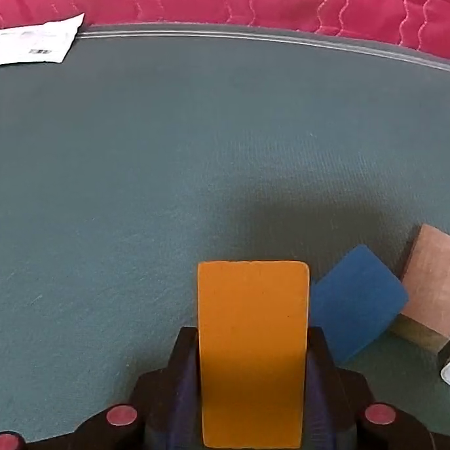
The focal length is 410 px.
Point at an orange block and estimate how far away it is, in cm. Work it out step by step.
Pixel: (250, 303)
Endpoints: (199, 355), (305, 355)
Size in pixels = 305 - 199 = 106 px
True size: about 2.9 cm
Distance from the camera = focal length * true size / size in pixels = 410 * 2.9 / 106 = 11.2 cm
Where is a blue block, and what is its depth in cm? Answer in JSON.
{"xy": [359, 297], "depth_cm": 14.6}
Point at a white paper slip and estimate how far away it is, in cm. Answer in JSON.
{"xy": [42, 43], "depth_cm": 32.2}
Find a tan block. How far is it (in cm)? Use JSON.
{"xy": [435, 270], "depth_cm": 16.4}
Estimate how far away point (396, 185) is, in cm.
22.9
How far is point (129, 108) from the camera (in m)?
0.26
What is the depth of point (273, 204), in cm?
20.5
